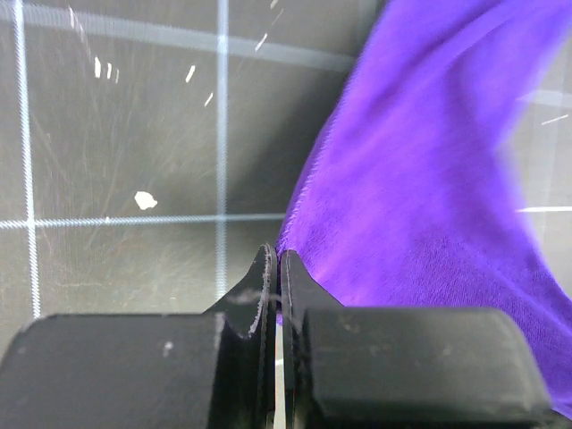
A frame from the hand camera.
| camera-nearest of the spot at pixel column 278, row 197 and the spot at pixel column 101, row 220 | the spot at pixel column 101, row 220 |
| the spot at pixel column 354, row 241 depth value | 22.9 cm |
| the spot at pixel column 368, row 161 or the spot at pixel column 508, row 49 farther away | the spot at pixel column 508, row 49 |
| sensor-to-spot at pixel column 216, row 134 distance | 22.0 cm |
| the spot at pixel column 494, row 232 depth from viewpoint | 27.2 cm |
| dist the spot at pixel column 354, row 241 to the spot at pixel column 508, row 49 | 20.7 cm |
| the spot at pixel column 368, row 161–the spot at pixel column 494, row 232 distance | 12.4 cm |
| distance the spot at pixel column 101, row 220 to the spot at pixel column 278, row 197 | 11.0 cm |
